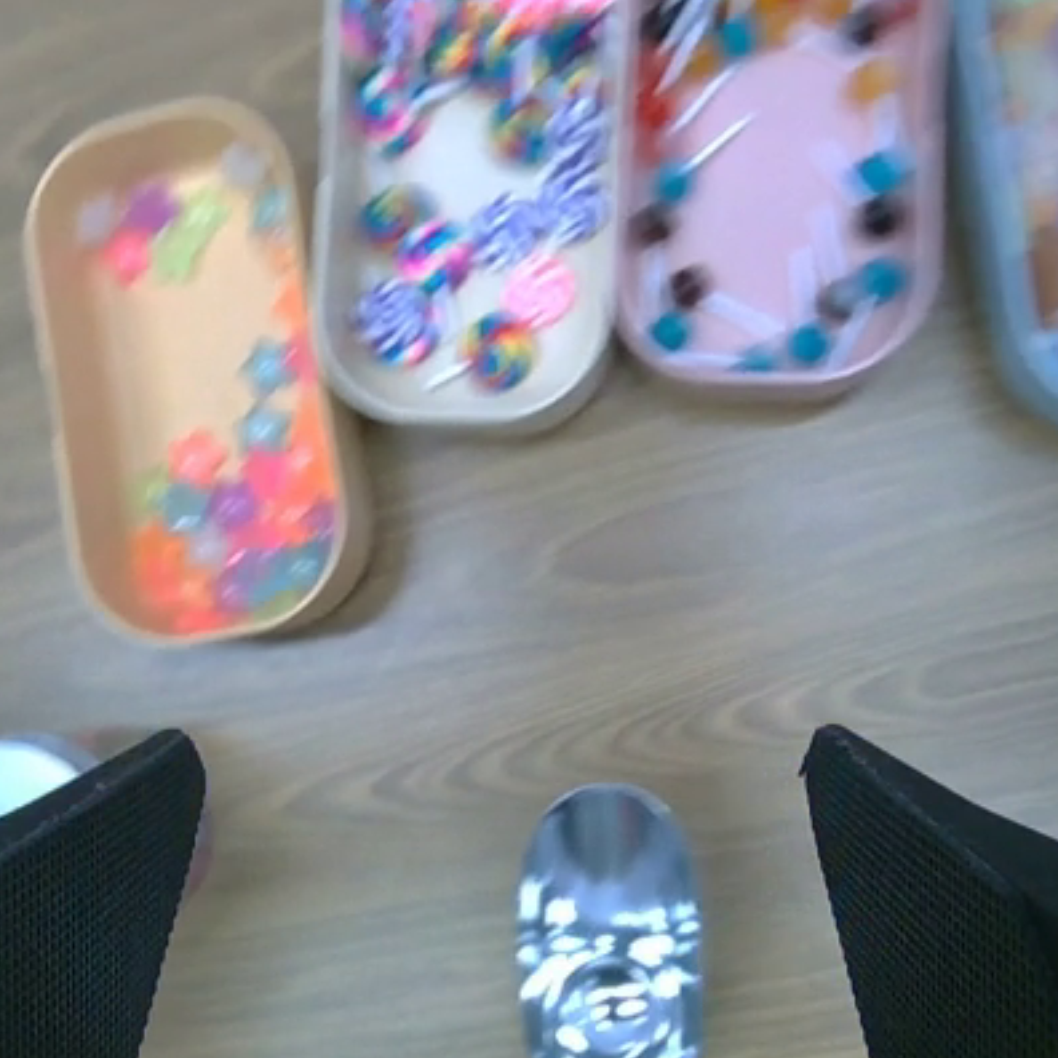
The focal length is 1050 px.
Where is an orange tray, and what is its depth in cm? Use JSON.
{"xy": [207, 458], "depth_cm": 40.2}
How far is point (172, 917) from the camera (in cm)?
13.8
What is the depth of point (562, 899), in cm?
32.3
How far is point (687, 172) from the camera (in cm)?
37.2
